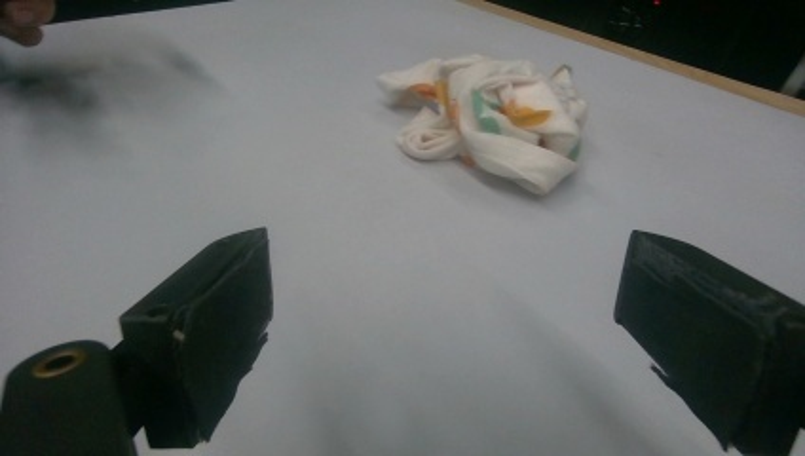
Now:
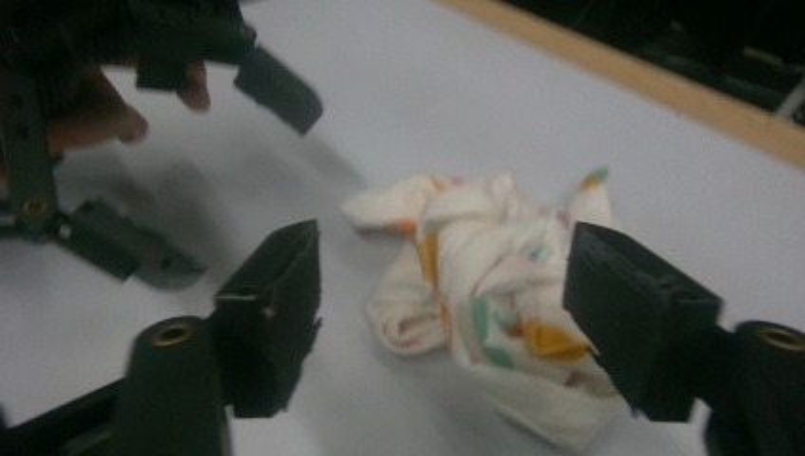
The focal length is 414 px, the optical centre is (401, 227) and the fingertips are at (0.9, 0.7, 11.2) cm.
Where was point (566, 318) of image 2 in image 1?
[534, 101]
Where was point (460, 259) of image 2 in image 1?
[464, 76]
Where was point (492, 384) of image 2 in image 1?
[485, 142]
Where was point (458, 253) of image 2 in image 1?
[463, 74]
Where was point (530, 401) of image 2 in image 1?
[511, 153]
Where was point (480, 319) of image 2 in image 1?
[477, 103]
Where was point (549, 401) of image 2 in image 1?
[524, 152]
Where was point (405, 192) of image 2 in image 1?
[424, 68]
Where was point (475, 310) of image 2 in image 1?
[474, 98]
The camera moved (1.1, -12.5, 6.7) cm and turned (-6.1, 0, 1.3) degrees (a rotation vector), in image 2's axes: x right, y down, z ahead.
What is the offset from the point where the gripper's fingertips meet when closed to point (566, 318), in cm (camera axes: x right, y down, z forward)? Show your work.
In image 1: (534, 101)
Lens distortion: small
Corrected for the turn = (534, 101) rotated by (6.1, 0, -1.3) degrees = (536, 48)
Shift in y = 48 - 318 = -270 px
Pixels from centre = 48 - 227 = -179 px
Depth = (focal length · move down - pixels from centre · move ahead) / shift = (414 · (-12.5) - (-179) · 6.7) / (-270) = (-5175 - (-1199.3)) / (-270) = -3975.7 / (-270) = 14.7 cm
Right of the camera = (x - centre x) · depth / focal length = (566 - 401) · 14.7 / 414 = 5.9 cm
Down from the camera = (y - centre y) · depth / focal length = (318 - 227) · 14.7 / 414 = 3.2 cm
From the fingertips = (right, down, depth) - fingertips = (5.9, 3.2, 14.7) - (0.9, 0.7, 11.2) = (5.0, 2.5, 3.5) cm
Between the fingers? no
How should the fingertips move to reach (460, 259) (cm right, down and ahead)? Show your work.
In image 1: (464, 76)
Lens distortion: small
Corrected for the turn = (464, 76) rotated by (6.1, 0, -1.3) degrees = (463, 22)
Shift in y = 22 - 259 = -237 px
Pixels from centre = 22 - 227 = -205 px
Depth = (focal length · move down - pixels from centre · move ahead) / shift = (414 · (-12.5) - (-205) · 6.7) / (-237) = (-5175 - (-1373.5)) / (-237) = -3801.5 / (-237) = 16.0 cm
Right of the camera = (x - centre x) · depth / focal length = (460 - 401) · 16.0 / 414 = 2.3 cm
Down from the camera = (y - centre y) · depth / focal length = (259 - 227) · 16.0 / 414 = 1.2 cm
From the fingertips = (right, down, depth) - fingertips = (2.3, 1.2, 16.0) - (0.9, 0.7, 11.2) = (1.4, 0.5, 4.8) cm
Between the fingers? no
